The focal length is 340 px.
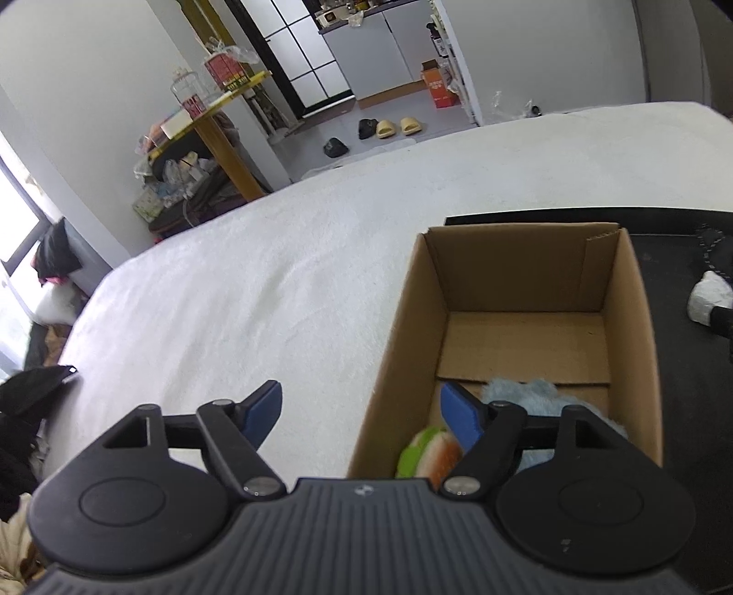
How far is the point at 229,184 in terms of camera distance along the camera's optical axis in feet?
4.35

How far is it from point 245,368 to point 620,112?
73.2cm

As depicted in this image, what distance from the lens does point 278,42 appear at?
2.23 m

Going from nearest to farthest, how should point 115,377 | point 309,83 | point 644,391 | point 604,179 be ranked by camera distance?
point 644,391
point 604,179
point 115,377
point 309,83

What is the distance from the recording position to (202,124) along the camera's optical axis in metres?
0.90

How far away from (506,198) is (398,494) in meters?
0.41

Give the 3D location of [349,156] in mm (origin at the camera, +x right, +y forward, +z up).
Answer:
(-72, 1733, 814)

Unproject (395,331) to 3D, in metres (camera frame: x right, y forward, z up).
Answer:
(0.019, 0.198, -0.014)

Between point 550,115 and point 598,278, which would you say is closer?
point 598,278

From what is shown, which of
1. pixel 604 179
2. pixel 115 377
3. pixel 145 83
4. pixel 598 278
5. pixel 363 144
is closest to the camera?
pixel 598 278

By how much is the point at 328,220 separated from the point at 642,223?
440 mm

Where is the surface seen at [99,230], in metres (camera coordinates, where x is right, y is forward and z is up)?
(-1.168, 1.154, 0.335)

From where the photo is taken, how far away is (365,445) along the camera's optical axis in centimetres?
16.2

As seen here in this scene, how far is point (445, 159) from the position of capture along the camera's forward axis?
506 mm

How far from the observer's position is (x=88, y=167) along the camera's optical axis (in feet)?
3.34

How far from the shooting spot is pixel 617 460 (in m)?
0.06

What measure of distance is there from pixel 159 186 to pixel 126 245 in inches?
12.19

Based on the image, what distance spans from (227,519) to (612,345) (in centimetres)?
25.2

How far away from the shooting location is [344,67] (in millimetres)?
2052

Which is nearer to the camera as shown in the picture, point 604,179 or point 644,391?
point 644,391

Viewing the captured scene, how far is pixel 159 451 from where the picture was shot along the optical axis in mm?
67

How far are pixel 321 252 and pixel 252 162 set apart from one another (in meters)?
1.32
